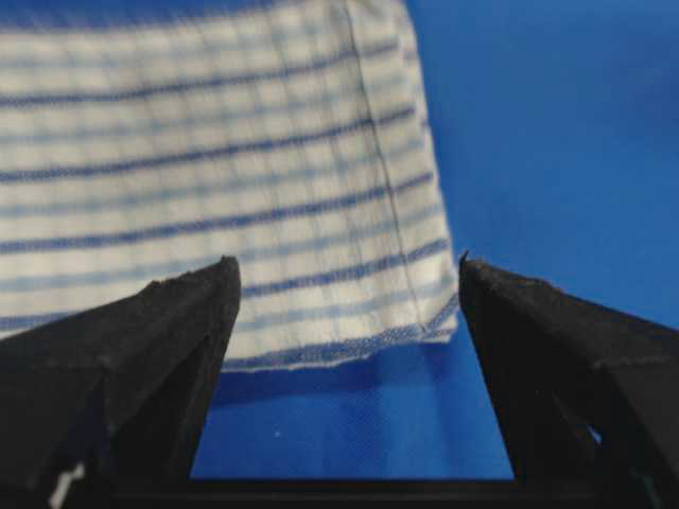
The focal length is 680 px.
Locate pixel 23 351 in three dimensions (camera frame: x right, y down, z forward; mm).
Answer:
(-39, 13, 86)

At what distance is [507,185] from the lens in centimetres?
26.7

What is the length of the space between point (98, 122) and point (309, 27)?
3.49 inches

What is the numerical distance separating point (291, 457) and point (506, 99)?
0.538 ft

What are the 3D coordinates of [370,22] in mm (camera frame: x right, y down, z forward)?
(17, -87, 259)

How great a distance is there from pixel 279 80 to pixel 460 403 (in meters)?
0.140

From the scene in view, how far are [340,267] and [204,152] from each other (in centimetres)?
6.8

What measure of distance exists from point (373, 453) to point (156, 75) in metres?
0.163

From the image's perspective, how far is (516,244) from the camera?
0.261 metres

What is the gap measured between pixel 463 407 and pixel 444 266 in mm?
54

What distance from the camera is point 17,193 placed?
0.245 m

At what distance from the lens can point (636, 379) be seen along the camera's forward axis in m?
0.081

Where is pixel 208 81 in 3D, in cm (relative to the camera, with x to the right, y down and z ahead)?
(-4.6, -6.5, 25.9)

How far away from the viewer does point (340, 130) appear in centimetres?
25.6

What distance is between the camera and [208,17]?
0.265 m

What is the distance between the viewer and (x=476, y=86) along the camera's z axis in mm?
275

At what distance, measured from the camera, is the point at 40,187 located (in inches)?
9.70

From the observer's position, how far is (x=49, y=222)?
24.4cm
